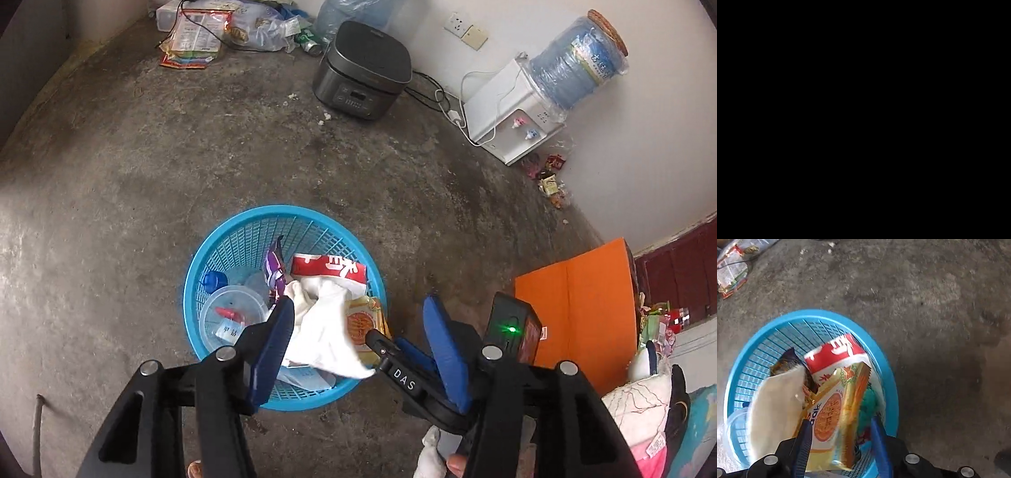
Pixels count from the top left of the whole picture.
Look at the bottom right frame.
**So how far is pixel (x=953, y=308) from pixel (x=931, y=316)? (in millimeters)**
Approximately 62mm.

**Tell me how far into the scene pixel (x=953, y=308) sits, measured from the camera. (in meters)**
0.400m from the camera.

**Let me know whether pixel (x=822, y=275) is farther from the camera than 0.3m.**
Yes.

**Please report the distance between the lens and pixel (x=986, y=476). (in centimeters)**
Roughly 28.1cm from the viewpoint.

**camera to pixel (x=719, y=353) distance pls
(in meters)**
Looks like 0.576m.

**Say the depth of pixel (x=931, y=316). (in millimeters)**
Roughly 408mm from the viewpoint.

